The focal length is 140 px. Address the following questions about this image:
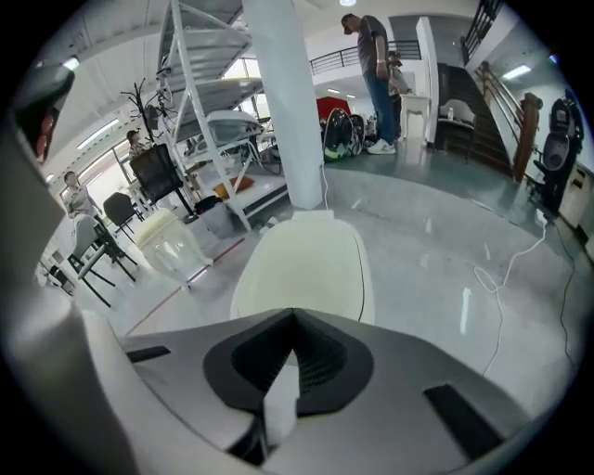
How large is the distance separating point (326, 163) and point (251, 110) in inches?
241.75

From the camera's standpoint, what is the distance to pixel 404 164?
0.76m

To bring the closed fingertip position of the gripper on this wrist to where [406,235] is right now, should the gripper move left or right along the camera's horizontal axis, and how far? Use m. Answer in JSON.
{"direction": "right", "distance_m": 0.618}

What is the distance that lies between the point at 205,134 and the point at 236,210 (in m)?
0.48

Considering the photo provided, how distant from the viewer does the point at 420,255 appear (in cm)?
54.9

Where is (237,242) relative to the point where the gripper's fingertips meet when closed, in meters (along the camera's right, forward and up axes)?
(-0.392, 0.802, 0.008)

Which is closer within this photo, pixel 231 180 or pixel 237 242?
pixel 237 242

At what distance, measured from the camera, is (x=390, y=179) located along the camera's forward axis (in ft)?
2.07

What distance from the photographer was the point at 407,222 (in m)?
0.68

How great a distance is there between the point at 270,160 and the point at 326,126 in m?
0.66

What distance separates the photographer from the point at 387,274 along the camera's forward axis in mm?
540

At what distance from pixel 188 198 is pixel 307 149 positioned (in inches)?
93.07

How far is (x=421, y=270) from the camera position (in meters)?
0.50

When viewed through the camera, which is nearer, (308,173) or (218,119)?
(218,119)

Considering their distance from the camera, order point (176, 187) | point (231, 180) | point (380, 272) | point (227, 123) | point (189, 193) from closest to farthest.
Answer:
point (380, 272)
point (227, 123)
point (231, 180)
point (176, 187)
point (189, 193)

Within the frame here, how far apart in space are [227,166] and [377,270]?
6.442ft

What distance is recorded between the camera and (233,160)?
163.0 centimetres

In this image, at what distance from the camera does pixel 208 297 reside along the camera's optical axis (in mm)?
627

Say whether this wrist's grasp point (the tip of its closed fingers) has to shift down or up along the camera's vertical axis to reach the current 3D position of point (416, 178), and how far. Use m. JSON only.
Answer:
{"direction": "up", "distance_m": 0.360}

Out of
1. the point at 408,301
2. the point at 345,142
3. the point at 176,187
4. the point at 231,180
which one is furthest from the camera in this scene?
the point at 176,187

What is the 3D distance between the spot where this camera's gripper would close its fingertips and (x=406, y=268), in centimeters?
66.8

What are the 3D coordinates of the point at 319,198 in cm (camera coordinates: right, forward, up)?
(18.6, 105.8, 28.9)

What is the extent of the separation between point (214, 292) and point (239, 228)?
20.13 inches

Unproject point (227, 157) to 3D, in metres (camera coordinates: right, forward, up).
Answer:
(-0.922, 1.642, 1.071)

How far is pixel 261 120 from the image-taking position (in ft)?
7.82

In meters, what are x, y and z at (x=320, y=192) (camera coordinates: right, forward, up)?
(0.191, 1.039, 0.336)

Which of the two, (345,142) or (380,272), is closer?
(380,272)
